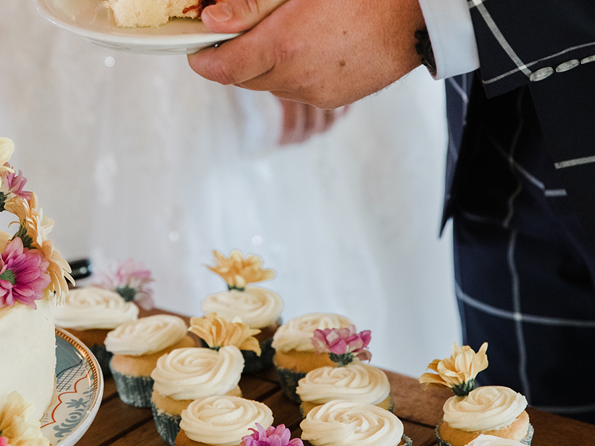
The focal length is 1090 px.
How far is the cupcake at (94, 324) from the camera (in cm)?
134.5
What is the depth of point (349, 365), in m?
1.135
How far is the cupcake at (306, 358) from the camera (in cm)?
122.7
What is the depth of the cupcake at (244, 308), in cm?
135.3
